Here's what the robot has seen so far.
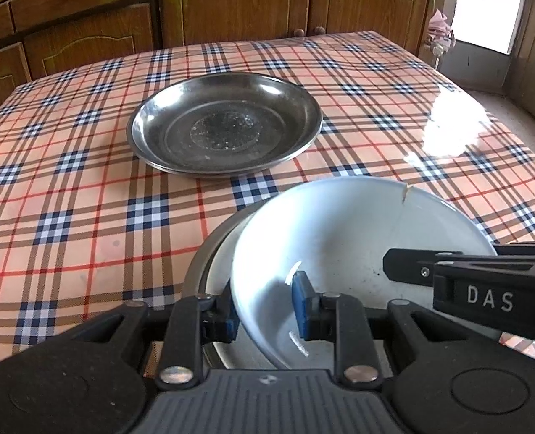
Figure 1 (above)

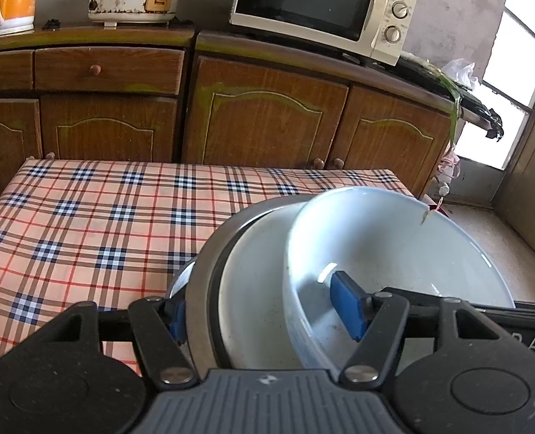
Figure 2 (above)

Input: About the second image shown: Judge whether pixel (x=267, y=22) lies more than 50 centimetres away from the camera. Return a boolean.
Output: True
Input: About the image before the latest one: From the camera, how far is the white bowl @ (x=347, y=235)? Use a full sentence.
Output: Relative to the camera, the white bowl @ (x=347, y=235) sits at a depth of 17.2 centimetres.
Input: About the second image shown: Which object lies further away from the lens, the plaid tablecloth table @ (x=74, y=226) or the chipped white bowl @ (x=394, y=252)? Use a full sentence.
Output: Comparing how far the plaid tablecloth table @ (x=74, y=226) and the chipped white bowl @ (x=394, y=252) are from the camera, the farther is the plaid tablecloth table.
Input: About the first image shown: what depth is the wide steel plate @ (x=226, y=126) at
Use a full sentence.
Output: The wide steel plate @ (x=226, y=126) has a depth from the camera of 34.8 centimetres.
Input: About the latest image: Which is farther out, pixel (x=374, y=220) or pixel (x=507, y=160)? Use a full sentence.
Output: Between pixel (x=374, y=220) and pixel (x=507, y=160), the more distant from the lens is pixel (x=507, y=160).
